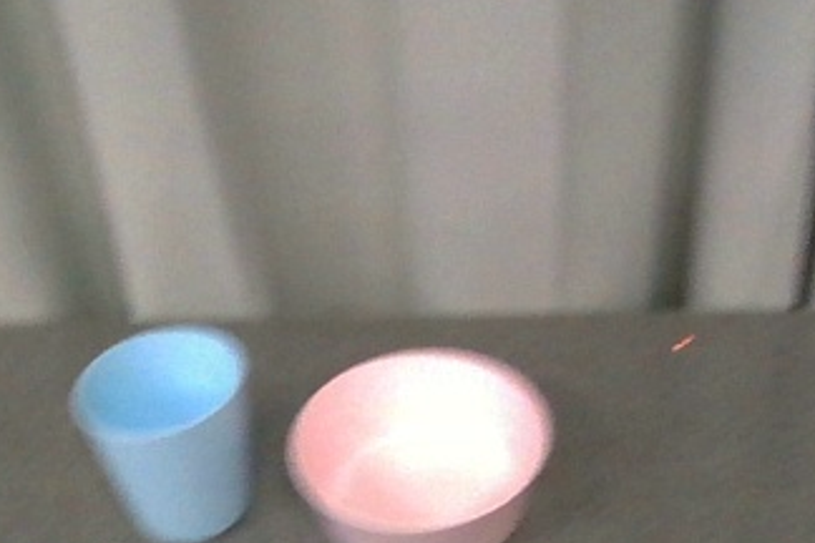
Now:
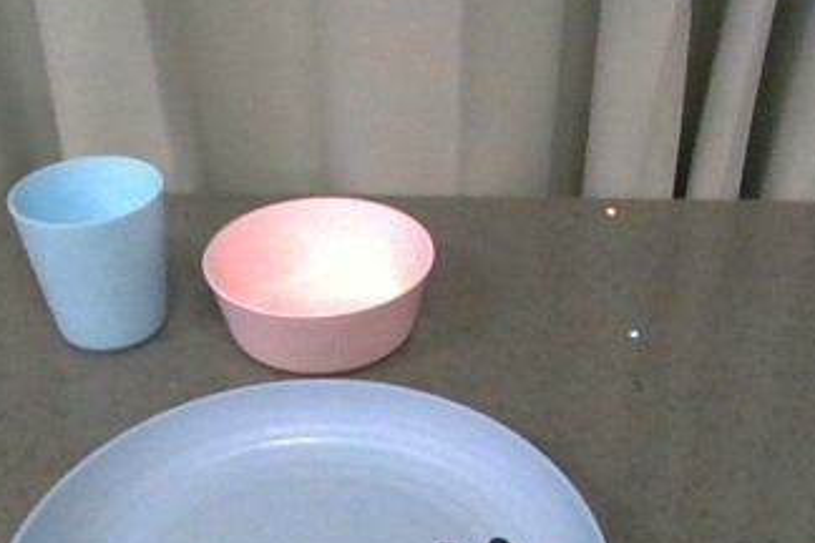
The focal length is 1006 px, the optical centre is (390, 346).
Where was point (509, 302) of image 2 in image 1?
[627, 463]
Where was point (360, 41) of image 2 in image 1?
[448, 165]
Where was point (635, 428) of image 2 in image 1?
out of view
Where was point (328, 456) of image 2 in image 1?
out of view
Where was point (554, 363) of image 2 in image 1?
out of view
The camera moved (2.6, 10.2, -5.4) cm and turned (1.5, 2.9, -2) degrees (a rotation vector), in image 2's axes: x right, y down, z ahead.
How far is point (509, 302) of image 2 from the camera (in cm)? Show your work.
Match in image 1: (627, 463)
Lens distortion: small
Corrected for the turn = (627, 463) rotated by (-1.5, -2.9, 2) degrees = (570, 496)
Disparity in y = 496 − 302 = 194 px
Pixels from centre = 496 − 346 = 150 px
Depth = (focal length × move down − pixels from centre × move ahead) / disparity = (1006 × 10.2 − 150 × (-5.4)) / 194 = (10261.2 − (-810)) / 194 = 11071.2 / 194 = 57.1 cm
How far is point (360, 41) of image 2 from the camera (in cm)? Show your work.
Match in image 1: (448, 165)
Lens distortion: small
Corrected for the turn = (448, 165) rotated by (-1.5, -2.9, 2) degrees = (403, 194)
Disparity in y = 194 − 41 = 153 px
Pixels from centre = 194 − 346 = -152 px
Depth = (focal length × move down − pixels from centre × move ahead) / disparity = (1006 × 10.2 − (-152) × (-5.4)) / 153 = (10261.2 − 820.8) / 153 = 9440.4 / 153 = 61.7 cm
